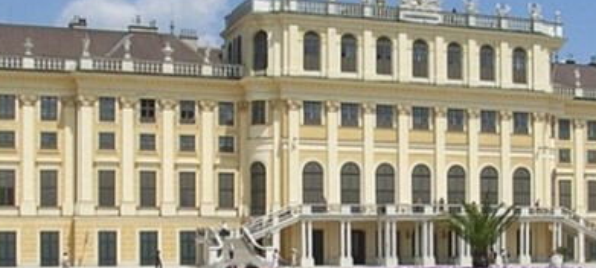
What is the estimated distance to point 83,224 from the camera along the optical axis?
66667mm

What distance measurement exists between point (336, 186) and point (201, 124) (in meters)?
8.34

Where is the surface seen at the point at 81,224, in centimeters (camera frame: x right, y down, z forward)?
(-1169, 490, 6667)

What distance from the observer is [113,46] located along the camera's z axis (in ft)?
232

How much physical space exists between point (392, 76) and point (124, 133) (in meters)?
15.6

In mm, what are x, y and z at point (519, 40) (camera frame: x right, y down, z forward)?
(13322, -5653, 73496)

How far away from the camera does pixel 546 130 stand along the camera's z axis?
74.4 m

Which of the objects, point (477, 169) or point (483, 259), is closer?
point (483, 259)

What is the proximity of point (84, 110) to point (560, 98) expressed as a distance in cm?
2884

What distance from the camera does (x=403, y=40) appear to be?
70.7 meters

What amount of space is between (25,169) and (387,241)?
20.1 m

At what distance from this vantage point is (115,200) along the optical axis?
67.6 meters

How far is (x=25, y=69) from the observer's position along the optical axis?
66152 millimetres

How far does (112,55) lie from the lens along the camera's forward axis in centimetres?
6939

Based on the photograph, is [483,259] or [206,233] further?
[206,233]

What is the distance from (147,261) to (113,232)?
7.99 ft

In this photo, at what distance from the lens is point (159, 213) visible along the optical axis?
223 ft

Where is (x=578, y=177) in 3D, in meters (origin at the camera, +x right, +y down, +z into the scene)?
(17.97, 2.78, 77.95)

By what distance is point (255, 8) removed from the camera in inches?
2697

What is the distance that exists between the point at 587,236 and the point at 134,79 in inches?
1129
